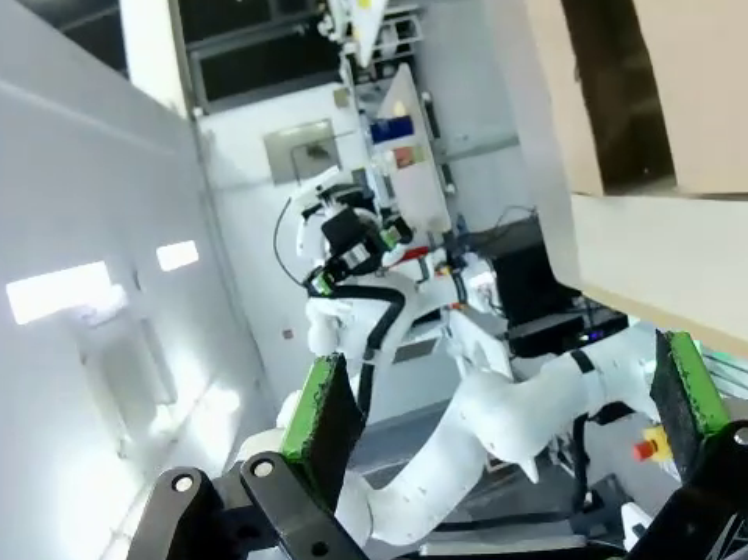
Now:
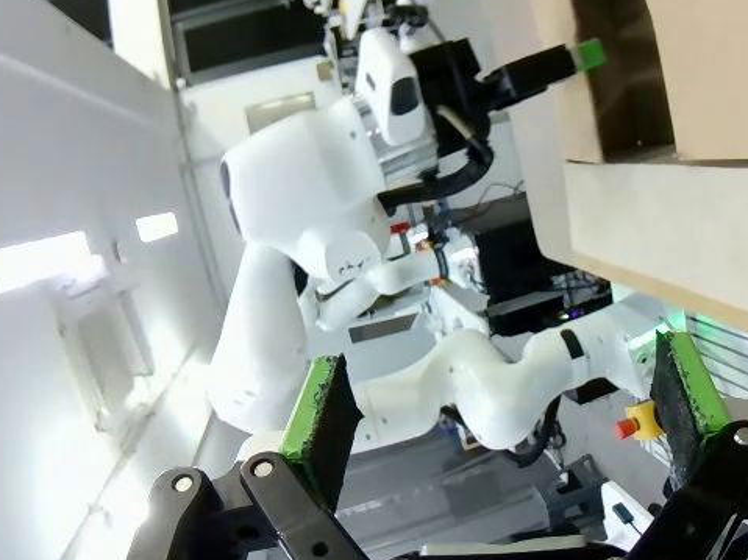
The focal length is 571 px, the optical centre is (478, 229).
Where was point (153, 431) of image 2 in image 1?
[177, 457]
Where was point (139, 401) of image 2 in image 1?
[162, 429]
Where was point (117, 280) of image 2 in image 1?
[138, 308]
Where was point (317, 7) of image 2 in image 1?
[332, 34]
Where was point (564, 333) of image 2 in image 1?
[579, 358]
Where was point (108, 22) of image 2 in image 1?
[123, 52]
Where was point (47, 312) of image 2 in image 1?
[69, 342]
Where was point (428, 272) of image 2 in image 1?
[447, 297]
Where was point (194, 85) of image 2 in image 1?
[211, 113]
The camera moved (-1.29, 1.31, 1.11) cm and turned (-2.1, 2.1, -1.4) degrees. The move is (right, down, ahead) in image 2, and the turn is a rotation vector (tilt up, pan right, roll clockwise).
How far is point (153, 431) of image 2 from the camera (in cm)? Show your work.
Match in image 1: (177, 457)
Lens distortion: too large to triangulate
Depth ~ 240.5 cm
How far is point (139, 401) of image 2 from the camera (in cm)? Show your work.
Match in image 1: (162, 429)
Lens distortion: too large to triangulate
Depth ~ 237.0 cm
